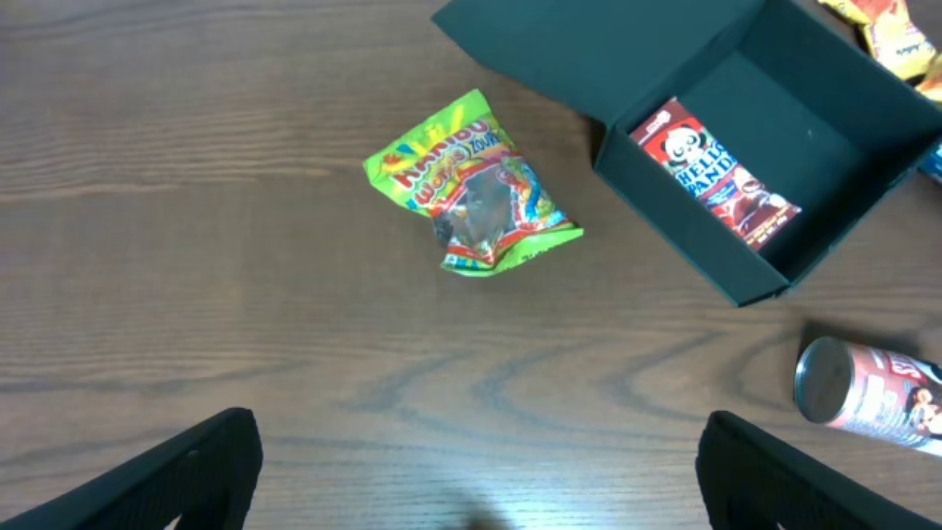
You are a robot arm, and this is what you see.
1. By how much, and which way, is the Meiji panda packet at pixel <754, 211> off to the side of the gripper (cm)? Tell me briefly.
That's 22.6 cm to the right.
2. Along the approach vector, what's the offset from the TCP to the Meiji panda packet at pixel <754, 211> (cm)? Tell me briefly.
Still 29.4 cm.
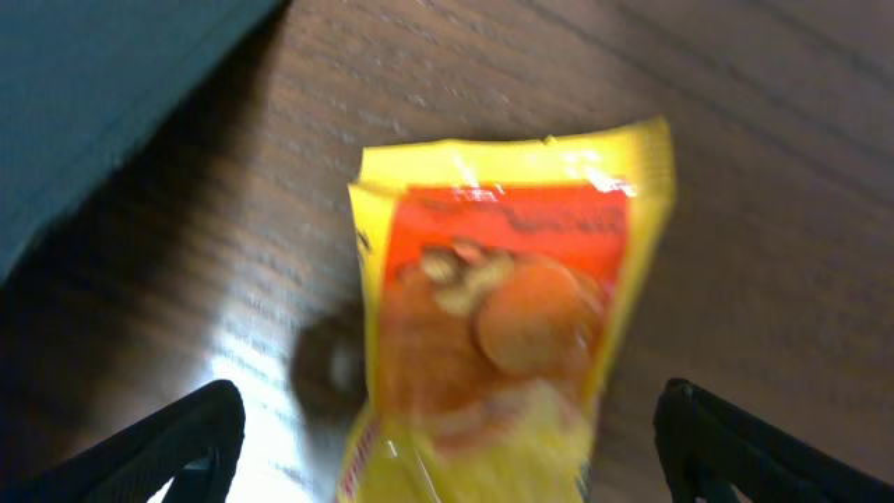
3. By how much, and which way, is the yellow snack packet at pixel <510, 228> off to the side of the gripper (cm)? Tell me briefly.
That's 1.3 cm to the right.
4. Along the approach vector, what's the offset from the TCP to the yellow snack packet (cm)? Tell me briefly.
Still 0.9 cm.
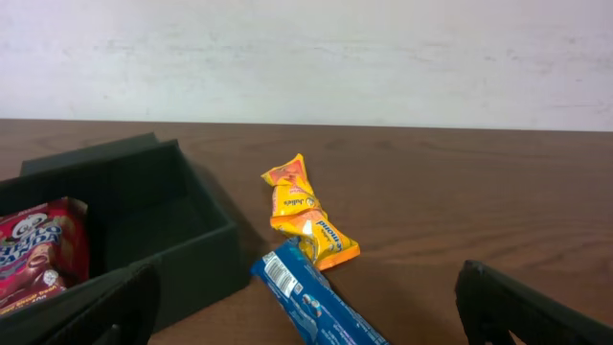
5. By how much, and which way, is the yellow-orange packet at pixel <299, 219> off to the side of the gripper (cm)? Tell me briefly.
That's 0.6 cm to the left.
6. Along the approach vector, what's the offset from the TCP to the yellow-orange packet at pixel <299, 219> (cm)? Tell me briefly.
Still 19.8 cm.
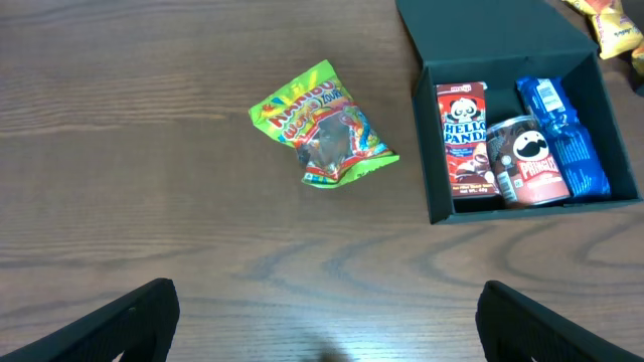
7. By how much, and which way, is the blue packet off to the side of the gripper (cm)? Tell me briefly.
That's 27.4 cm to the right.
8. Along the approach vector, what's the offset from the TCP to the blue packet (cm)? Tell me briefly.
Still 33.0 cm.
